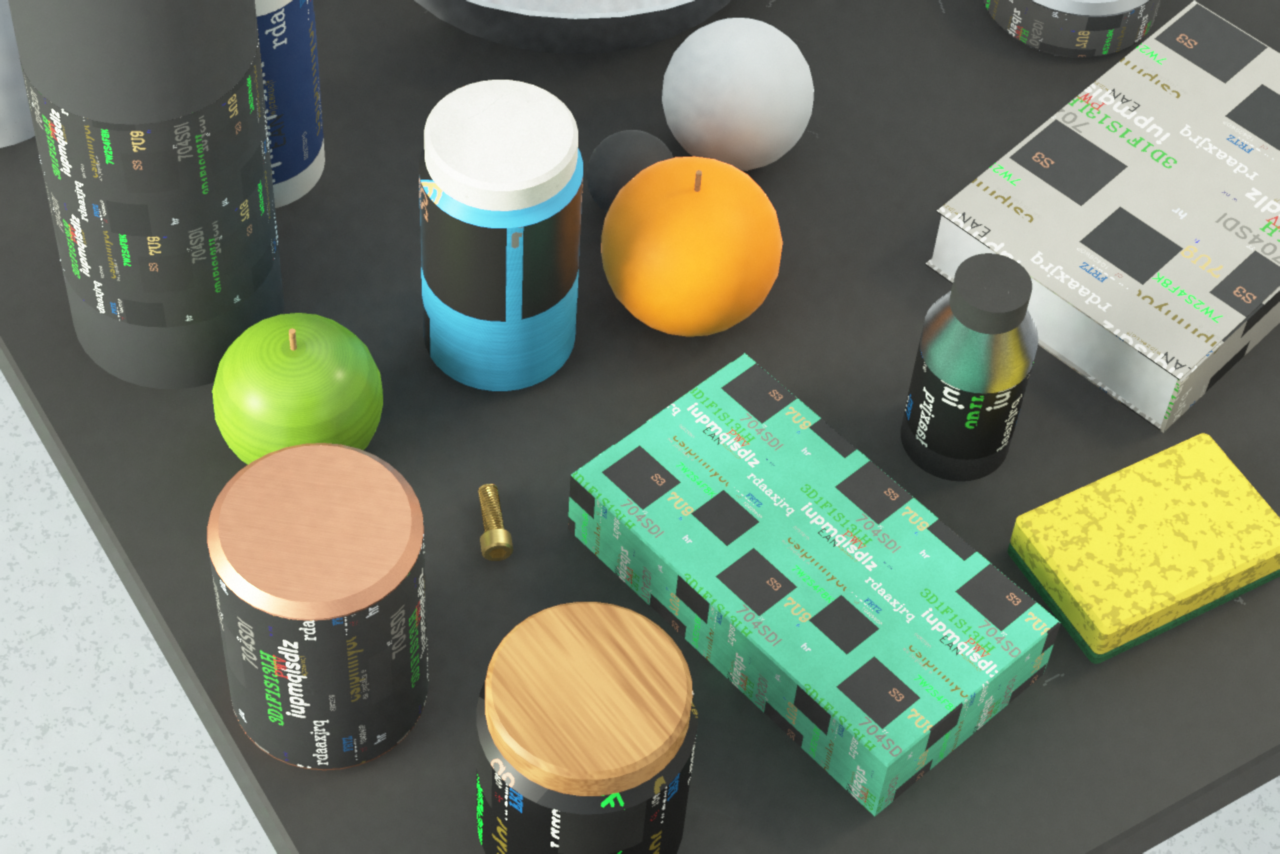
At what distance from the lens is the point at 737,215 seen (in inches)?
39.91

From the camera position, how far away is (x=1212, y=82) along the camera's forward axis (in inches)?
44.03

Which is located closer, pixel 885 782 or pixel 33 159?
pixel 885 782

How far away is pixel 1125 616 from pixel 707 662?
161 millimetres

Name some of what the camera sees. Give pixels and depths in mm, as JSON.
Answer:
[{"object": "book", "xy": [1145, 216], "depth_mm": 1067}, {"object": "jar", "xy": [500, 234], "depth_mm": 952}]

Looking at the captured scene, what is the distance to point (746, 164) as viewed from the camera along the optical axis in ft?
3.580

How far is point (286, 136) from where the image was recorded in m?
1.061

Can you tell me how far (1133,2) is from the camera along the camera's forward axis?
1.151 m

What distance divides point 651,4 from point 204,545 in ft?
1.177

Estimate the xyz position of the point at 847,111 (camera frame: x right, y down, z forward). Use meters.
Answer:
(0.095, -0.145, 1.145)

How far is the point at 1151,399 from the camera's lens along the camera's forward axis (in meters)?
1.037

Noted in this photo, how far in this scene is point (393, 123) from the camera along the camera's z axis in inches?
44.32

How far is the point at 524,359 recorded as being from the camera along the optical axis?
101.5 cm

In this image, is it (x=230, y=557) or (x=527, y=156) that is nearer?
(x=230, y=557)

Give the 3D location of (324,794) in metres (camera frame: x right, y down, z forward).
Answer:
(-0.116, 0.135, 0.918)

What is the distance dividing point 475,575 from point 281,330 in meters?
0.122

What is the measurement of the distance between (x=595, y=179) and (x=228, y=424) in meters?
0.204

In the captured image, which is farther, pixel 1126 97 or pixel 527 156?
pixel 1126 97
